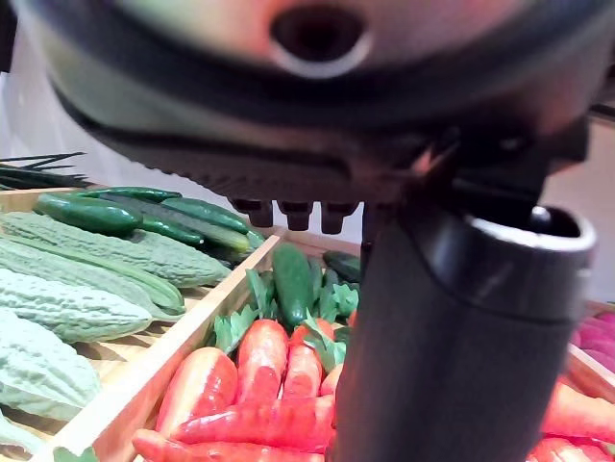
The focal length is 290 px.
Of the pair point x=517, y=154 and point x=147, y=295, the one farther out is point x=147, y=295.
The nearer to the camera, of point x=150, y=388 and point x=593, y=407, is point x=150, y=388.
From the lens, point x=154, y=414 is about 17.3 cm away.
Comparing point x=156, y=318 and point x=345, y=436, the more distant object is point x=156, y=318.
